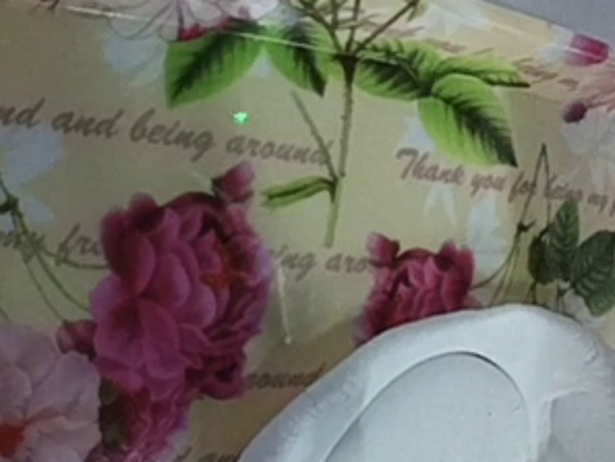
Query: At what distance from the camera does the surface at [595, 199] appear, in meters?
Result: 0.145 m
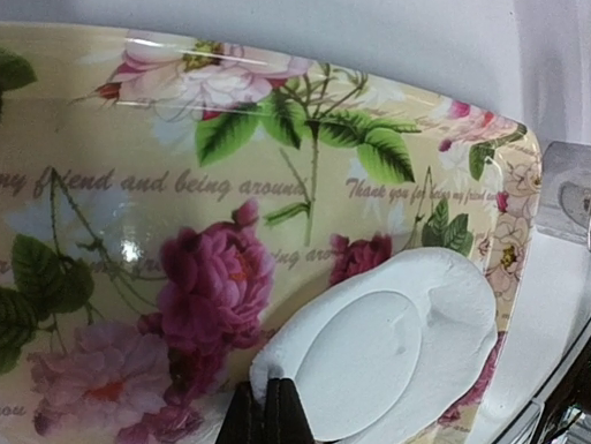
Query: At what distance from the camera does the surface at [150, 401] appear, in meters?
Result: 0.084 m
